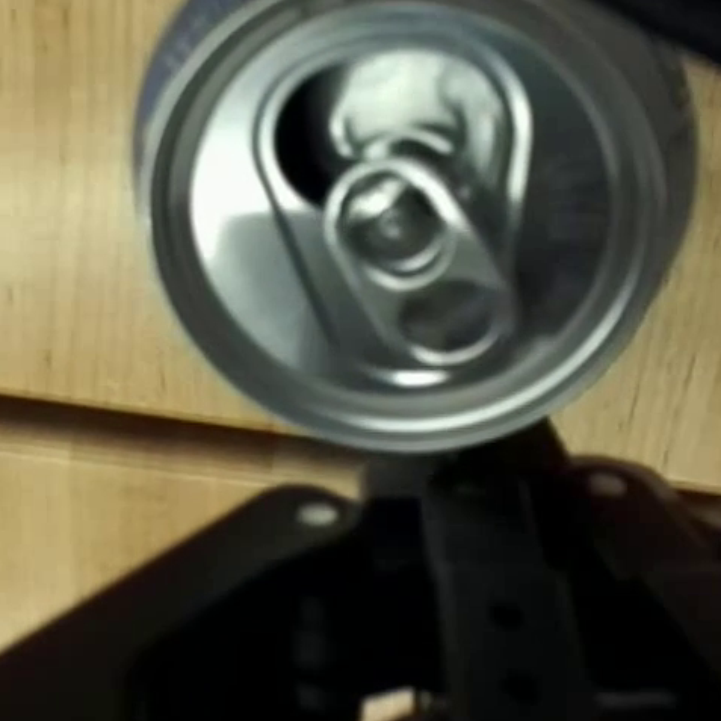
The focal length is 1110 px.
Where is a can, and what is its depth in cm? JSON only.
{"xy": [414, 123], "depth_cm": 11.1}
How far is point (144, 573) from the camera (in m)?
0.109
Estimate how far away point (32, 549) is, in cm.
30.0
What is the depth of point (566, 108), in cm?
10.6
